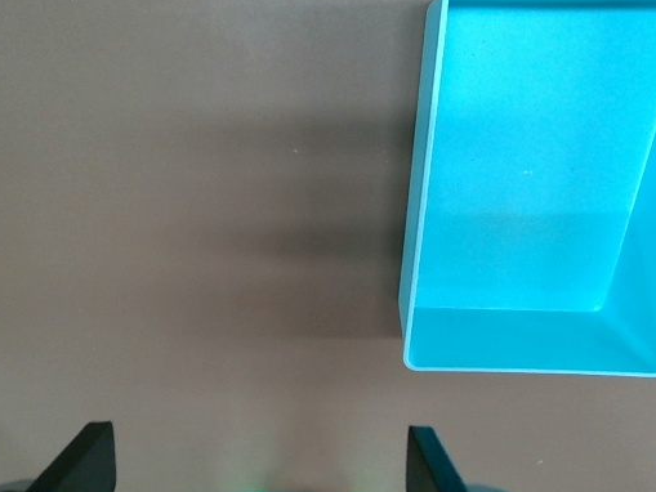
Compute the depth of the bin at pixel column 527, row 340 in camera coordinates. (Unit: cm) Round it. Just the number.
50
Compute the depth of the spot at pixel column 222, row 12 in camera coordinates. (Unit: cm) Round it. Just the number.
43
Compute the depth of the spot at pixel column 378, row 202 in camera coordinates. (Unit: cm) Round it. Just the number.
50
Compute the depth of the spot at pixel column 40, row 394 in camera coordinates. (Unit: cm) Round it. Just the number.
59
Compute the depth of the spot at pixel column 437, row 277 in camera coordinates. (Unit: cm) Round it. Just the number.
53
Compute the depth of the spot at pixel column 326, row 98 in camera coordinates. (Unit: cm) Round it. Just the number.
46
